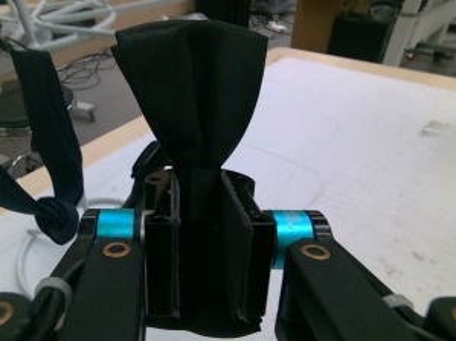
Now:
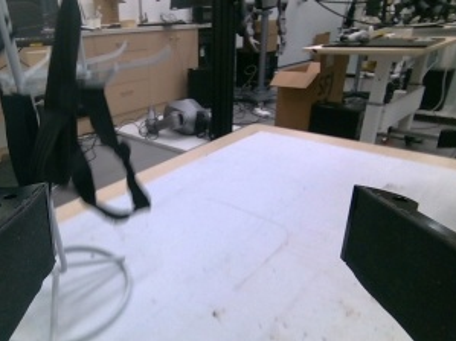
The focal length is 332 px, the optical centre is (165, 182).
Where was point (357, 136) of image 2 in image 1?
[382, 53]
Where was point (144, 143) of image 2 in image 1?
hidden
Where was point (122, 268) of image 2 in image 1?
hidden
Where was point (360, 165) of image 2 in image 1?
[400, 98]
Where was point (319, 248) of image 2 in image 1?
[357, 199]
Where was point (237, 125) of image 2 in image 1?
hidden
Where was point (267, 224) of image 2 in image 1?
[300, 171]
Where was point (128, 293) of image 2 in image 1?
hidden
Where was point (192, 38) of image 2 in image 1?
out of view
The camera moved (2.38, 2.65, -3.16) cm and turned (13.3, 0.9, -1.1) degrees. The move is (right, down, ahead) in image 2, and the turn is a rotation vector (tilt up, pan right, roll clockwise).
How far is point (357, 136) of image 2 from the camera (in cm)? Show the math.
In image 1: (382, 53)
Lens distortion: small
Without the rotation = (382, 53) rotated by (-13.3, -0.9, 1.1) degrees = (364, 140)
Parallax in x = 364 - 357 = 7 px, too small to triangulate
Estimated depth ≈ 202.1 cm
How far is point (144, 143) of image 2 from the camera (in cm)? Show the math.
In image 1: hidden, so can't triangulate
Estimated depth ≈ 259.9 cm
